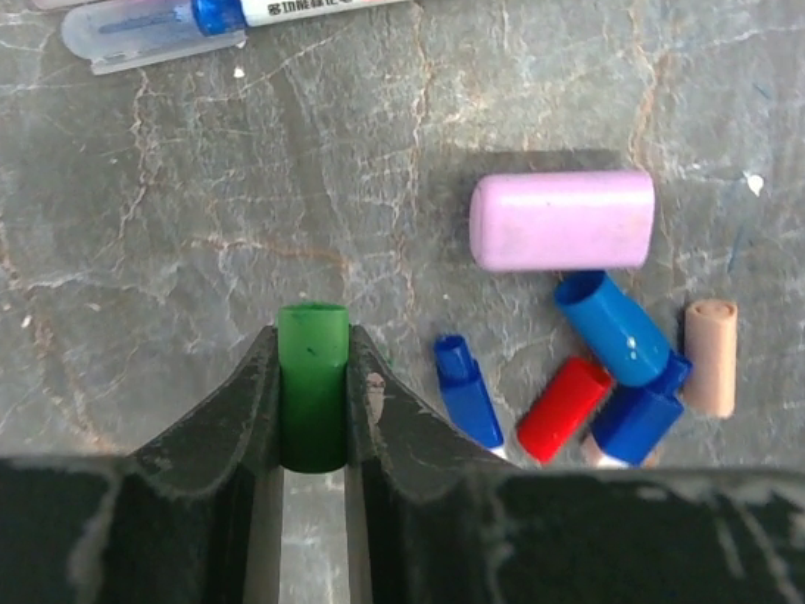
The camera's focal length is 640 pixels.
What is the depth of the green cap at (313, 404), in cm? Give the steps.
True span ≈ 3.0 cm
Opposite edges: (313, 302), (313, 473)
Span in the image = 473 - 302 = 171 px
Depth = focal length · true span / span in the image = 640 · 3.0 / 171 = 11.2 cm
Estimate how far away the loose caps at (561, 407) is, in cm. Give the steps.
True span ≈ 1.3 cm
Opposite edges: (543, 393), (581, 423)
Span in the image = √((581 - 543)² + (423 - 393)²) = 48 px
Depth = focal length · true span / span in the image = 640 · 1.3 / 48 = 17.3 cm
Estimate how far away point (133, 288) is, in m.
0.18
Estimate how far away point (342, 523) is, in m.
0.21
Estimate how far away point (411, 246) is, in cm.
16.9
